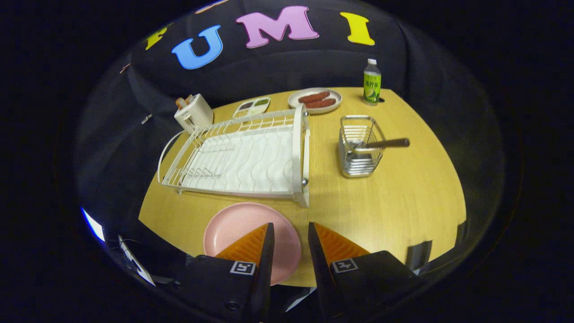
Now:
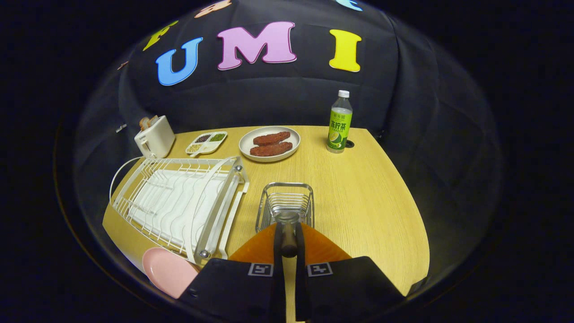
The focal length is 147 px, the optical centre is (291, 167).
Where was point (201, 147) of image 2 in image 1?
[249, 111]
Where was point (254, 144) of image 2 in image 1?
[301, 104]
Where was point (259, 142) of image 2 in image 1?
[305, 100]
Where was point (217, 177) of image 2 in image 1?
[280, 129]
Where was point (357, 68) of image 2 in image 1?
[372, 42]
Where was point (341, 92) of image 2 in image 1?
[369, 60]
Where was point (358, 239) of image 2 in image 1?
[406, 164]
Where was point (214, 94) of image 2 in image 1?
[247, 68]
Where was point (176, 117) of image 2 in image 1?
[209, 95]
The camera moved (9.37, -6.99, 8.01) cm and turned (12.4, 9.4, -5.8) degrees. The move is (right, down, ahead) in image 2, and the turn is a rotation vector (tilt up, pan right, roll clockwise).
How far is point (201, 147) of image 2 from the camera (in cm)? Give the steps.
In image 1: (249, 111)
Lens distortion: too large to triangulate
Depth: about 45.1 cm
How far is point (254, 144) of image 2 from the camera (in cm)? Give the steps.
In image 1: (301, 104)
Lens distortion: too large to triangulate
Depth: about 46.8 cm
